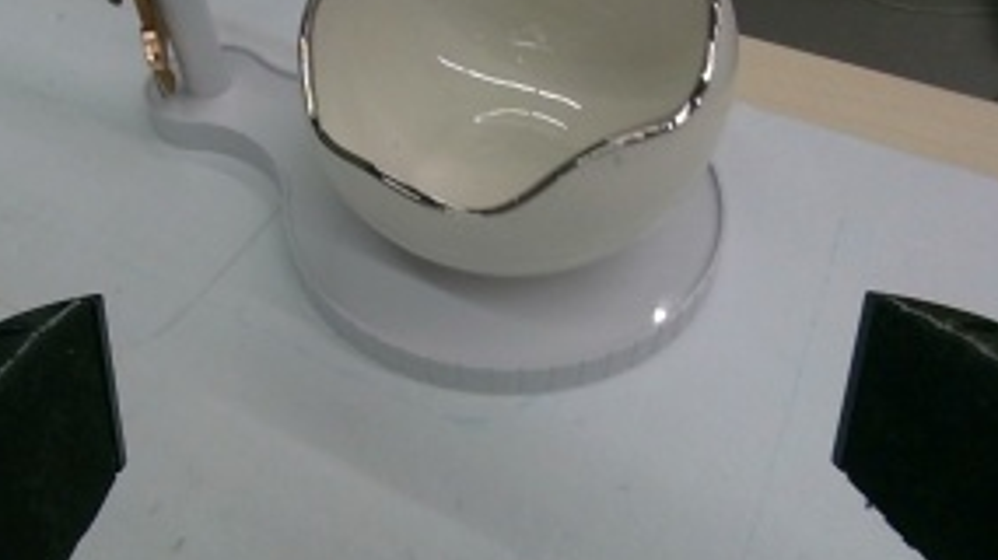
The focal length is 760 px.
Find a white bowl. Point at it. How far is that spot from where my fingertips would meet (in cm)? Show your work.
Where the fingertips would meet: pixel (455, 337), depth ≈ 11.2 cm
White bowl: pixel (516, 47), depth ≈ 28.3 cm
Ahead = object depth − fingertip depth = 28.3 − 11.2 = 17.1 cm
Right of the fingertips ≈ 3.6 cm
Down from the fingertips ≈ -9.8 cm
Straight-line distance = √(ahead² + right² + down²) = √(17.1² + 3.6² + (-9.8)²) = 20.0 cm
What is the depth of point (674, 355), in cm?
26.1
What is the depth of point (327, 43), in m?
0.250
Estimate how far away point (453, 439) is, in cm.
24.6
